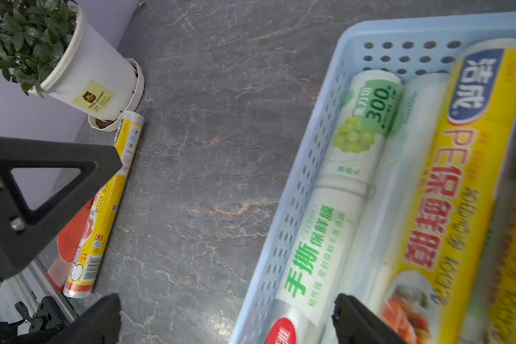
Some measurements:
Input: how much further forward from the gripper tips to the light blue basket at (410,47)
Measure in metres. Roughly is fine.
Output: 0.16 m.
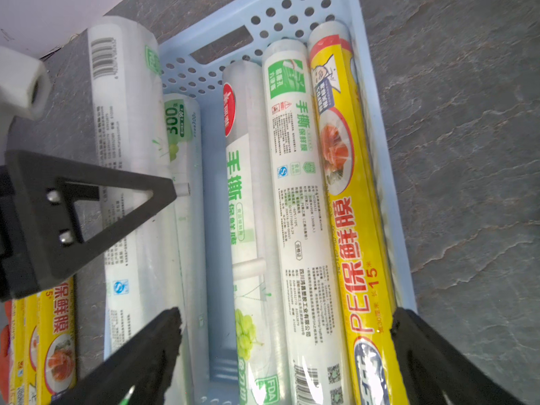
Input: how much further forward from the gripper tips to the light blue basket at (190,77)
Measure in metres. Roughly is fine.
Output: 0.22 m.
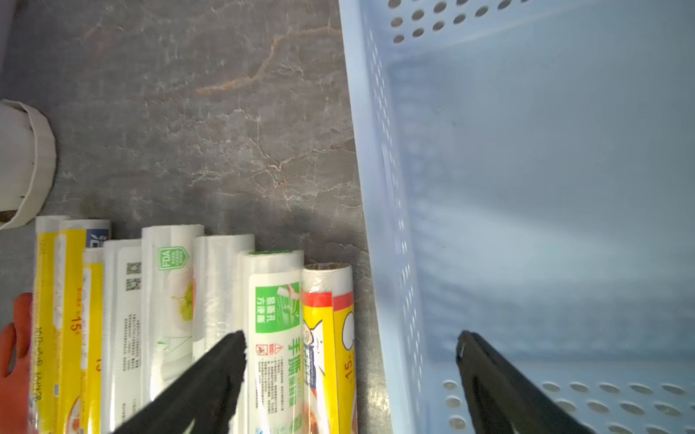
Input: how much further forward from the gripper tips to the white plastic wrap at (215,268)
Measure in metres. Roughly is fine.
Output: 0.09 m.
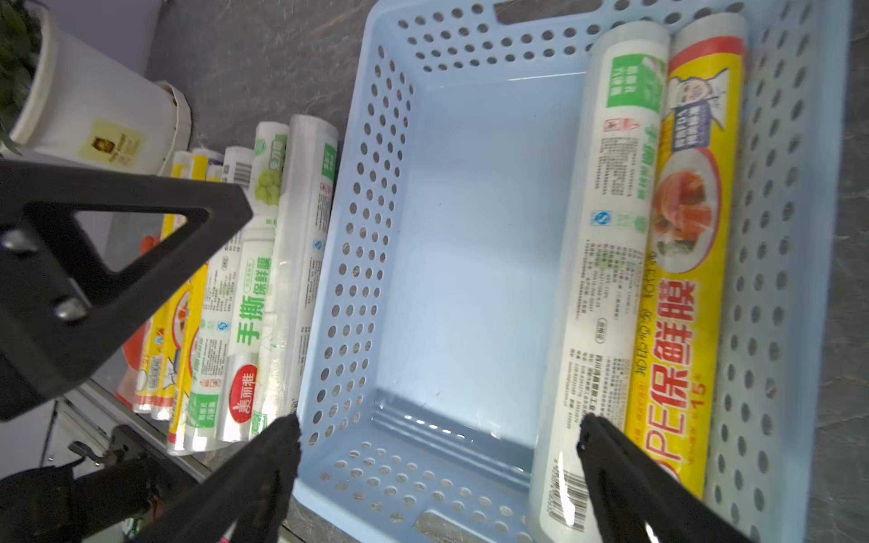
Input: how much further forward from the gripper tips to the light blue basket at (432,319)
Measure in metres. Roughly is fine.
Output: 0.16 m.
